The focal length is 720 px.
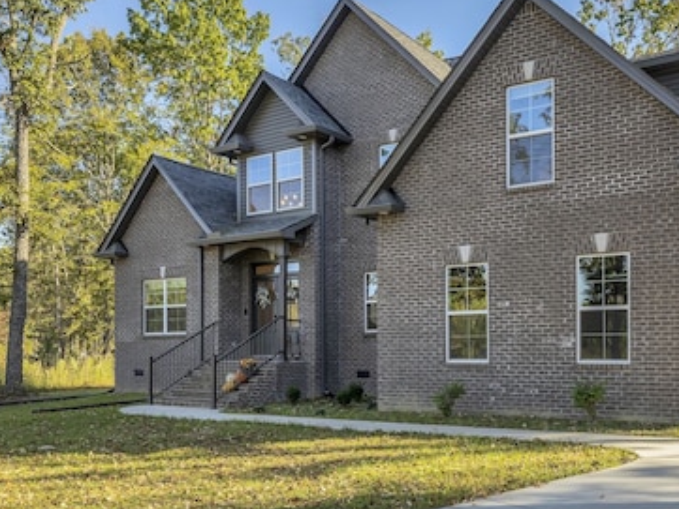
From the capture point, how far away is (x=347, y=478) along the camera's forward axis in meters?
7.51

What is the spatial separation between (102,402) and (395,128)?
9.75 metres

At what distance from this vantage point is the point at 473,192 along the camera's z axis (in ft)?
43.6

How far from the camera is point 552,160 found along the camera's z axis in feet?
40.6

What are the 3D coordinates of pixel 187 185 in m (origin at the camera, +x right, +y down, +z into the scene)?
(-4.19, -1.91, 21.04)

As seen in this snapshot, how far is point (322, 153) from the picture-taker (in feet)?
60.5

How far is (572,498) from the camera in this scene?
6168 mm

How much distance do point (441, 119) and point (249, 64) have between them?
1954 cm

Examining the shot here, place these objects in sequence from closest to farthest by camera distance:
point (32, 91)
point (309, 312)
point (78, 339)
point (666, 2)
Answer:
point (309, 312) < point (32, 91) < point (666, 2) < point (78, 339)

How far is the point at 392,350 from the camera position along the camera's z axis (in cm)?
1418

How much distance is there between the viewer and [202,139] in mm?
31683

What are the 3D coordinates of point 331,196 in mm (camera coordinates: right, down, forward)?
(-153, -1449, 18428)

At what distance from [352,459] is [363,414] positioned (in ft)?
16.1

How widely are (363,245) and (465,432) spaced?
7905 mm

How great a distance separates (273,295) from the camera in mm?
19368

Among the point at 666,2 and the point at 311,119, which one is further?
the point at 666,2

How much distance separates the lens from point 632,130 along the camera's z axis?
11411 millimetres

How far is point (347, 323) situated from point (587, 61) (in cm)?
863

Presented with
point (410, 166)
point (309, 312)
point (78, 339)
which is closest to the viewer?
point (410, 166)

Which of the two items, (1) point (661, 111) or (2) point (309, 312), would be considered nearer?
(1) point (661, 111)

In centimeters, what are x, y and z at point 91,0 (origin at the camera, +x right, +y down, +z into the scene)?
(-706, -728, 2245)

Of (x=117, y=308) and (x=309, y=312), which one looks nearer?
(x=309, y=312)

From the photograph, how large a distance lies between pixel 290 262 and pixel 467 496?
1242 centimetres
